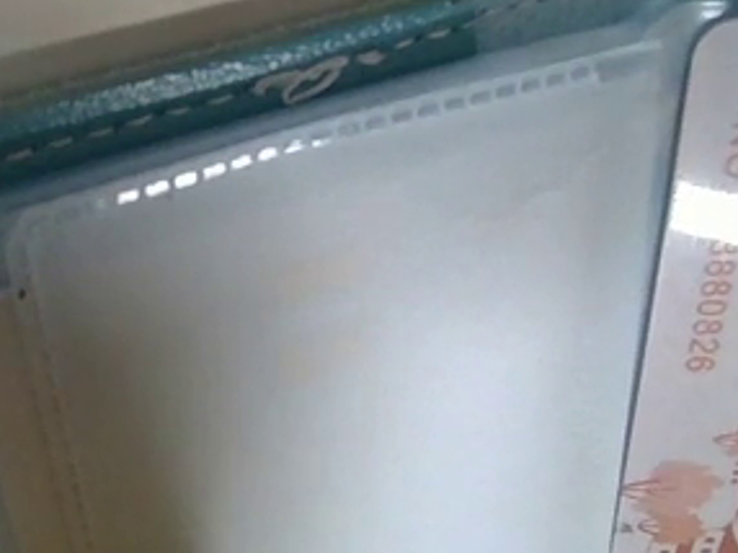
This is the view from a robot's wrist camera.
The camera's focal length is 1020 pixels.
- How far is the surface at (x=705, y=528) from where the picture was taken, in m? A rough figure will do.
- About 0.12 metres
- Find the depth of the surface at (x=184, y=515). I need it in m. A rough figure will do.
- About 0.09 metres
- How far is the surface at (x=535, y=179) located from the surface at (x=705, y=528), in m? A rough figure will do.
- About 0.05 metres
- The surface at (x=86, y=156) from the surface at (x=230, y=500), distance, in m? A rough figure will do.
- About 0.03 metres
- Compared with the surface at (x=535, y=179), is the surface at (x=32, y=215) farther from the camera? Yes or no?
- No
